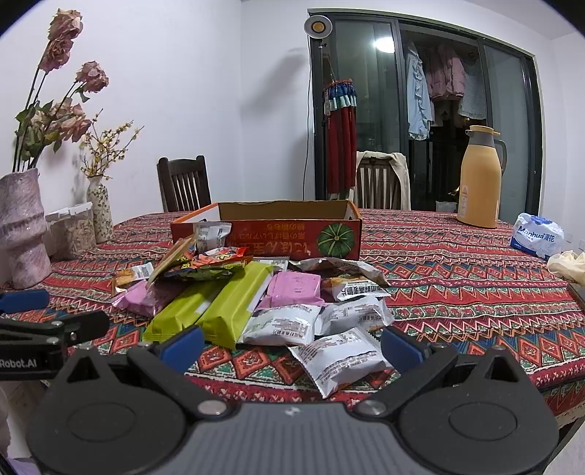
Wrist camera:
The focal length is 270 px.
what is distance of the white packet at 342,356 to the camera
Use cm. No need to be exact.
20
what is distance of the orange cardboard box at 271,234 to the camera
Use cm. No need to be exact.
43
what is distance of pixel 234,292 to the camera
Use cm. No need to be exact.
28
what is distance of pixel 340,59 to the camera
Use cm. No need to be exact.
181
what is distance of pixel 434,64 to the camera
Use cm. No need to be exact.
211
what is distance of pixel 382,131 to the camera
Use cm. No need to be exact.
199
